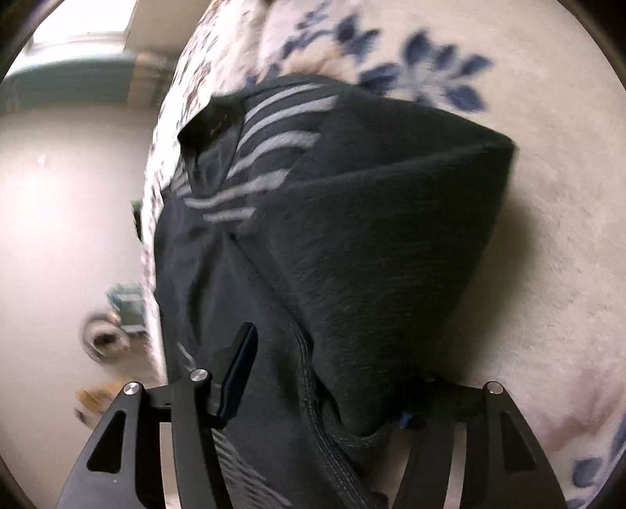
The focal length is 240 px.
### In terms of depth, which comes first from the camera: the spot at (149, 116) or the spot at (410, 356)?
the spot at (410, 356)

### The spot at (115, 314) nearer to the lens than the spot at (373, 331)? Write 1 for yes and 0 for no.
0

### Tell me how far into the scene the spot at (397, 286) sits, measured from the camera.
3.0 inches

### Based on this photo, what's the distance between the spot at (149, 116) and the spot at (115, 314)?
70.1 inches

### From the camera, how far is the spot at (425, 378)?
3.1 inches

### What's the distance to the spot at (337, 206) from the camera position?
3.4 inches

